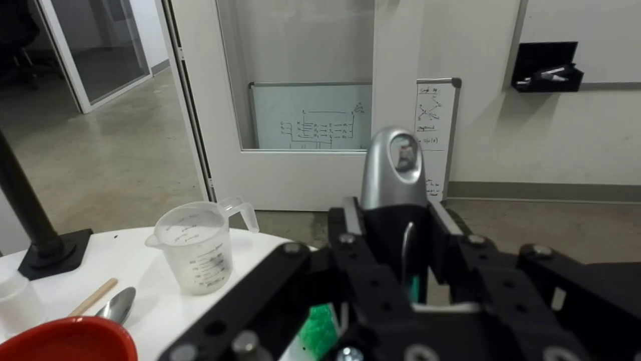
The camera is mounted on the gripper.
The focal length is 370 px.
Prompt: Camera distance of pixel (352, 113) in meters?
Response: about 1.71 m

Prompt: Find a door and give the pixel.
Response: (300, 178)

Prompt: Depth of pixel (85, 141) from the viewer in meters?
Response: about 2.90 m

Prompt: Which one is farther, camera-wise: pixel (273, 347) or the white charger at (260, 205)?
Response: not in this picture

